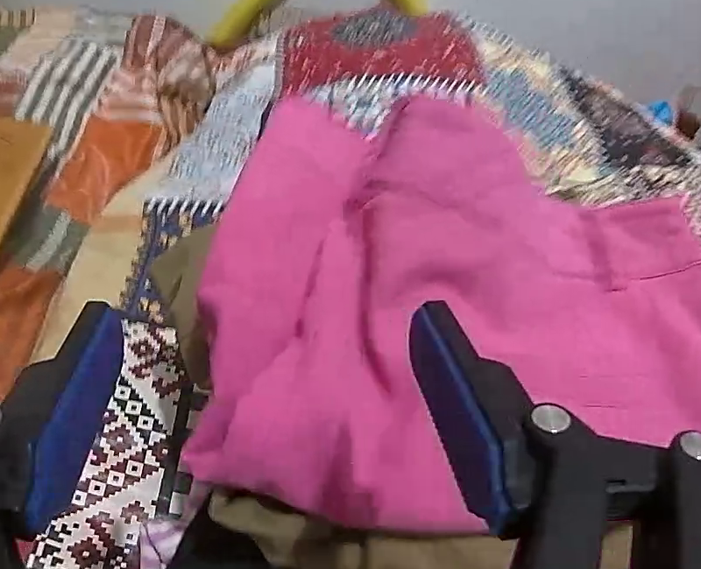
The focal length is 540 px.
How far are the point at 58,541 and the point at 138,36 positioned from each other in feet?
2.210

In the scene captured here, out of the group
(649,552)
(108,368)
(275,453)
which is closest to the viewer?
(649,552)

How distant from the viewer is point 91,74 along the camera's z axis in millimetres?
622

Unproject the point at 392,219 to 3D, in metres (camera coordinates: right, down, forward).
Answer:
(0.015, -0.023, 0.190)

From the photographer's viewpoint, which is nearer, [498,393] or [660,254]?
[498,393]

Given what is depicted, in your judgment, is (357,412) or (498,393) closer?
(498,393)

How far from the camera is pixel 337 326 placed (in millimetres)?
173

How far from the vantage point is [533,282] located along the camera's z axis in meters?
0.206

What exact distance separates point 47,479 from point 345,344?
11.1 cm

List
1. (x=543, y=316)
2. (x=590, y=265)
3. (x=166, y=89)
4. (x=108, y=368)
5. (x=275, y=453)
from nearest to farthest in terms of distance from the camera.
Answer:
(x=108, y=368) → (x=275, y=453) → (x=543, y=316) → (x=590, y=265) → (x=166, y=89)

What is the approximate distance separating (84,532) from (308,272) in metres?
0.218

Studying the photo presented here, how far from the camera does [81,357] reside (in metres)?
0.091

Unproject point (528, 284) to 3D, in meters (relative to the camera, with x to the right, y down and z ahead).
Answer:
(0.070, 0.002, 0.205)

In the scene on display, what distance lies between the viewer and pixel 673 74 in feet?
4.806

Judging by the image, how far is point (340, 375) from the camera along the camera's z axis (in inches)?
6.54

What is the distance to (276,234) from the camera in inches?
7.43

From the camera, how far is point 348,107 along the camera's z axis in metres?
0.505

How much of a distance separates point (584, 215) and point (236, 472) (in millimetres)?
203

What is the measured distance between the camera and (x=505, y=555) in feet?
0.595

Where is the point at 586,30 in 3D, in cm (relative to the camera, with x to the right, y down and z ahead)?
(71.9, -69.2, 133.9)

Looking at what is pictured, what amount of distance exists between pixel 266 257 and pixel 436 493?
0.098 meters

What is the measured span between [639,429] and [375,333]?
123mm

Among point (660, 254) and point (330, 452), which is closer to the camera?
point (330, 452)
